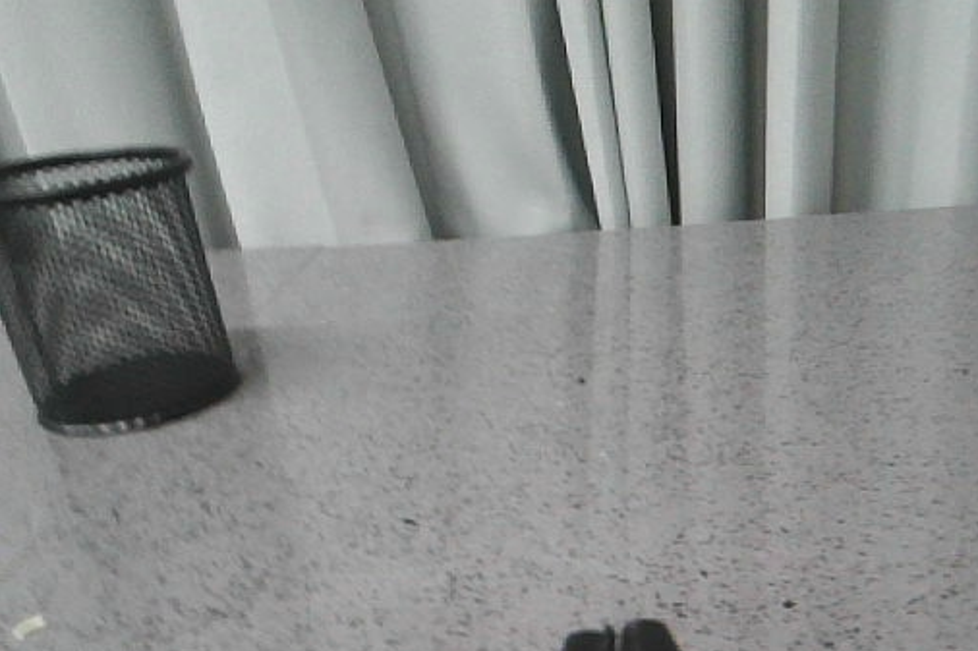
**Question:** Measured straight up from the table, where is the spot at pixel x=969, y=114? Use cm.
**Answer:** 5.6

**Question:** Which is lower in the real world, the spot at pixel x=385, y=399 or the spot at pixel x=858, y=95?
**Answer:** spot at pixel x=385, y=399

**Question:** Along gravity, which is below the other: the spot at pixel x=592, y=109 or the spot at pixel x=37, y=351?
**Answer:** spot at pixel x=37, y=351

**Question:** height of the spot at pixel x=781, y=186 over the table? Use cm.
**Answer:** 1.7

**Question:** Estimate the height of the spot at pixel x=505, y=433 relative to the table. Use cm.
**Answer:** 0.0

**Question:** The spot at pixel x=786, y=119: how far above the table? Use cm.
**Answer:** 6.1

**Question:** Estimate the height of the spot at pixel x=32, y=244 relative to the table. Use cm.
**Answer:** 8.1

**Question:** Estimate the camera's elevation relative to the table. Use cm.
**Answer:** 16.0

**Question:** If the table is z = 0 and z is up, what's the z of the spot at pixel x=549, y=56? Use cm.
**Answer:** 10.7

